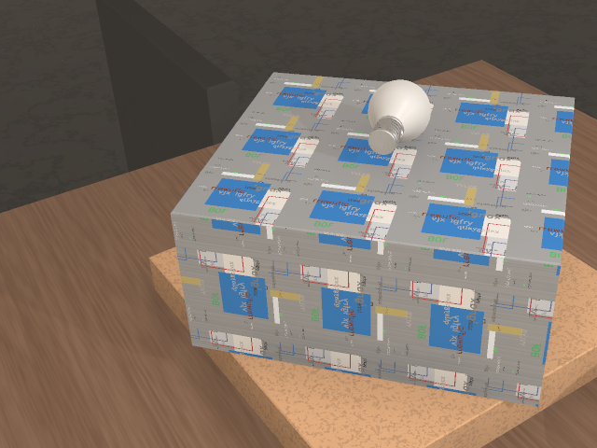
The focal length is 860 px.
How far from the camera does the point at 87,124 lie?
103.17 inches

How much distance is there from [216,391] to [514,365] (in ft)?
0.609

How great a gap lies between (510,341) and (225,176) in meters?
0.183

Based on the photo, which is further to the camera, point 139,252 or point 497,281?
point 139,252

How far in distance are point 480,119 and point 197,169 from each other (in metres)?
0.301

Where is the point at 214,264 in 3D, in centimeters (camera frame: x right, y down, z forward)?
(-4.7, 2.3, 48.0)

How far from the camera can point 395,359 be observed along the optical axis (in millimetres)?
481

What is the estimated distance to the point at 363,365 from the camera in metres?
0.491

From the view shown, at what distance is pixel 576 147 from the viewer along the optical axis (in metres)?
0.752

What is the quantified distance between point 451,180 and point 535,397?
12.7 centimetres

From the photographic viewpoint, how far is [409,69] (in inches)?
111.14

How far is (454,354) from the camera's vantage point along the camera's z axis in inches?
18.34

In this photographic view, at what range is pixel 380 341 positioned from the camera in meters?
0.476

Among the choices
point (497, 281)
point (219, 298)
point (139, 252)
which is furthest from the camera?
point (139, 252)

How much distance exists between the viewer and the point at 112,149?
2.485 metres

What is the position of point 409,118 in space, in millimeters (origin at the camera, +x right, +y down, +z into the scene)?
(63, -61, 490)

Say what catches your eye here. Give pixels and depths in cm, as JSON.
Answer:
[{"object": "bulb", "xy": [396, 115], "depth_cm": 48.8}, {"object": "box", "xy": [382, 236], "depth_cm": 43.9}]

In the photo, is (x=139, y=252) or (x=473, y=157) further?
(x=139, y=252)
